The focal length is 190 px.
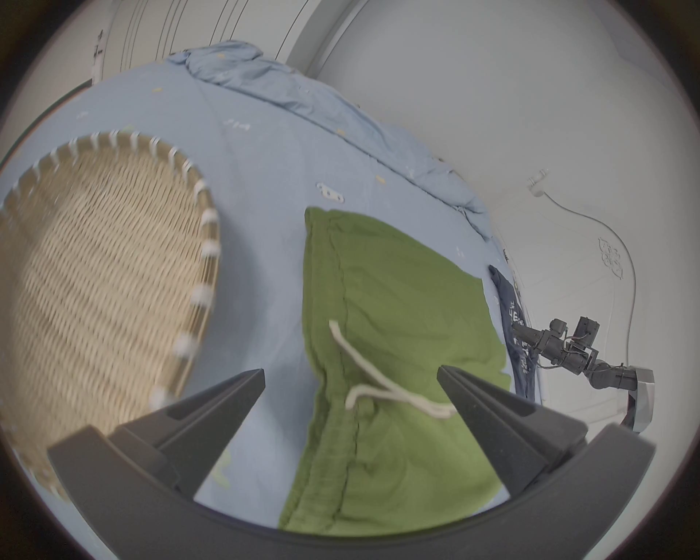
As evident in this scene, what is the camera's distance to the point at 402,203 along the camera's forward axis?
41.1 centimetres

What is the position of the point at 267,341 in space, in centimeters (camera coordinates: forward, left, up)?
(14.9, 7.1, -5.2)

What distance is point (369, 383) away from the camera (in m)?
0.14

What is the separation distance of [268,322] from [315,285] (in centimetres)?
5.3

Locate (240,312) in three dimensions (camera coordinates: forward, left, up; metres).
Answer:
(0.146, 0.094, -0.027)

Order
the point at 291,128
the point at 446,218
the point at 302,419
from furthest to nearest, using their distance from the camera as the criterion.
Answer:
1. the point at 446,218
2. the point at 291,128
3. the point at 302,419

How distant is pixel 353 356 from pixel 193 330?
0.369 feet

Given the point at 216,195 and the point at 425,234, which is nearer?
the point at 216,195

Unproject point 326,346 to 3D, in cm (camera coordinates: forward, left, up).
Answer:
(14.1, 1.9, -5.1)

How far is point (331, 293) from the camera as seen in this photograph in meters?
0.16

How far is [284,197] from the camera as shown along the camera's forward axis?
0.748 feet

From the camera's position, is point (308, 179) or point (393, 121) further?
point (393, 121)

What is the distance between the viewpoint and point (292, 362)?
15.2 cm

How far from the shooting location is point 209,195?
0.338 ft

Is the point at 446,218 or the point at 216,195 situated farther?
the point at 446,218

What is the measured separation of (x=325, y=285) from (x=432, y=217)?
17.37 inches

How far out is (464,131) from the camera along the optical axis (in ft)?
3.57

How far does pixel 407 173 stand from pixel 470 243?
0.34m

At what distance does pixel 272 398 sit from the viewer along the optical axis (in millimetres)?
130

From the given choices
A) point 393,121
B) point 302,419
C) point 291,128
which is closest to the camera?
point 302,419

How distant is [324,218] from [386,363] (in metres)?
0.17

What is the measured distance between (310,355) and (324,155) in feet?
1.19

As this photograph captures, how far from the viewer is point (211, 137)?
0.20 metres
